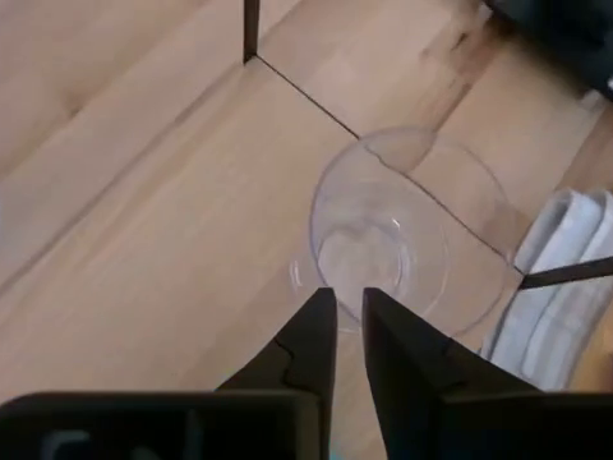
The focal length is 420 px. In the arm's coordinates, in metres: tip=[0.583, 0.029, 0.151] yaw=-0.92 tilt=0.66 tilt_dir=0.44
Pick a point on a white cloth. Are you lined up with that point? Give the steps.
White cloth: at (577, 306)
Where the gripper would land if lowered straight down: (292, 330)
Error right in the picture ≈ 0.175 m
Error up in the picture ≈ 0.017 m
Picture right, in the arm's axes = (cos(yaw), sin(yaw)) = (cos(-0.92), sin(-0.92)) = (0.606, -0.796)
Picture up, in the arm's axes = (-sin(yaw), cos(yaw)) = (0.796, 0.606)
Move = error right × picture right + error up × picture up = 0.175 × (0.606, -0.796) + 0.017 × (0.796, 0.606) = (0.120, -0.129) m
New position = tip + move = (0.583, 0.029) + (0.120, -0.129) = (0.703, -0.100) m
Length of the move = √(0.120² + (-0.129)²) = 0.176 m
Lined up (within 0.02 m)? 0.176 ≥ 0.02, so no
